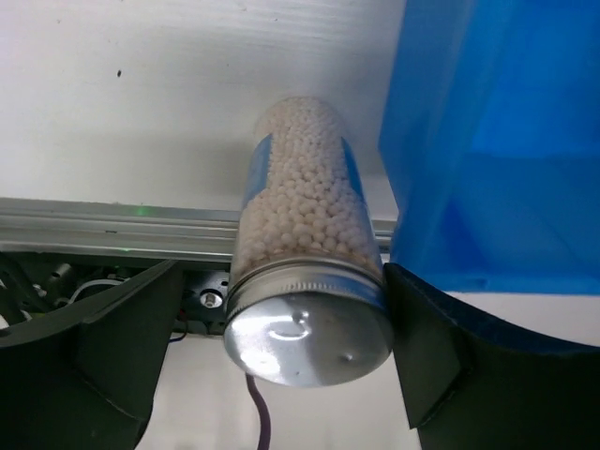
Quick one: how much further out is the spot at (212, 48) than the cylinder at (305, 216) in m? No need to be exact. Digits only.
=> 0.07
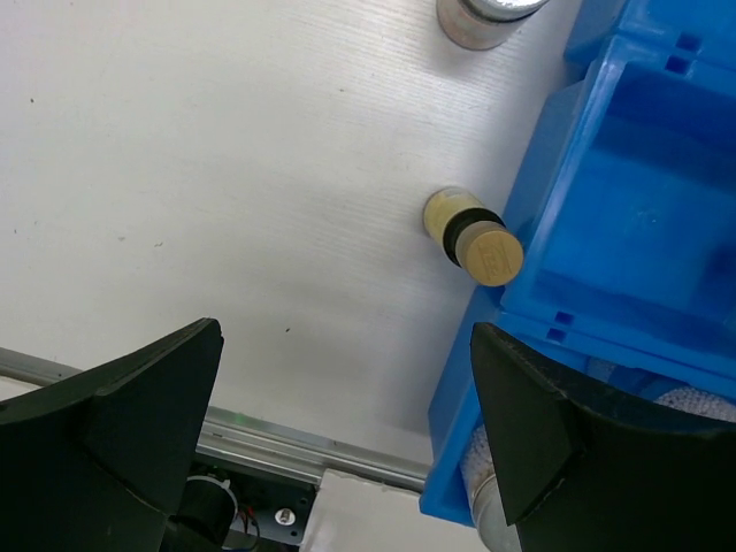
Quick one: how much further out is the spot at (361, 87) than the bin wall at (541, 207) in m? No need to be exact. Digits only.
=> 0.09
